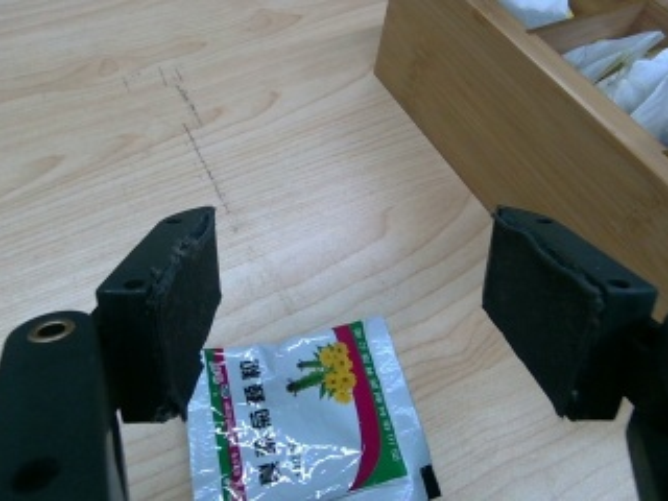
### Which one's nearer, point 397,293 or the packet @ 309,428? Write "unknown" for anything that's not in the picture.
The packet @ 309,428.

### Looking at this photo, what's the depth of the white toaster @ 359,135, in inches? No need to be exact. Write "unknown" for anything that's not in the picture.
unknown

